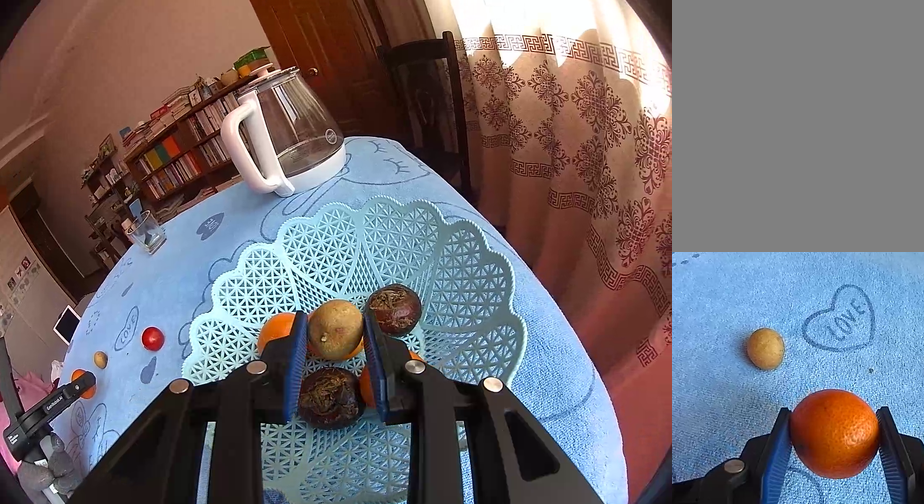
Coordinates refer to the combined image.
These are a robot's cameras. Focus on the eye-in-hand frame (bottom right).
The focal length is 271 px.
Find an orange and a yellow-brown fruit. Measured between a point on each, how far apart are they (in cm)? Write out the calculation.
Orange: at (835, 438), depth ≈ 9.6 cm
Yellow-brown fruit: at (766, 348), depth ≈ 16.9 cm
Gap in the image plane ≈ 5.5 cm
Depth gap = 16.9 − 9.6 = 7.3 cm
Straight-line distance = √(gap in the image plane² + depth gap²) = √(5.5² + 7.3²) = 9.1 cm
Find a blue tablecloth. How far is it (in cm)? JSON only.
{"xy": [706, 302], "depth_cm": 20.7}
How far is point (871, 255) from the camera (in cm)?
30.7
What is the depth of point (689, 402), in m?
0.151
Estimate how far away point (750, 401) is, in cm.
16.2
